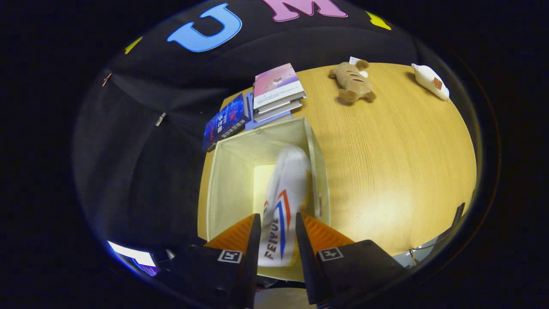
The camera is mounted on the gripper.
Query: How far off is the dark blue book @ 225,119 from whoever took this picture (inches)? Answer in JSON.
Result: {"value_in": 19.4}
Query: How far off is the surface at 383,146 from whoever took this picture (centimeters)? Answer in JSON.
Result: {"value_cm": 27.7}
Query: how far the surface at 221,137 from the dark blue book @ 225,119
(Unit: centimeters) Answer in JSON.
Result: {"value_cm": 7.8}
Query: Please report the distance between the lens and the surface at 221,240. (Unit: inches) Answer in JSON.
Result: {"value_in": 3.4}
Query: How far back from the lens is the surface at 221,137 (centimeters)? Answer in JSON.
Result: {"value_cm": 49.9}
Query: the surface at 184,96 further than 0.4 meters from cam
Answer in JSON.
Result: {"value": true}
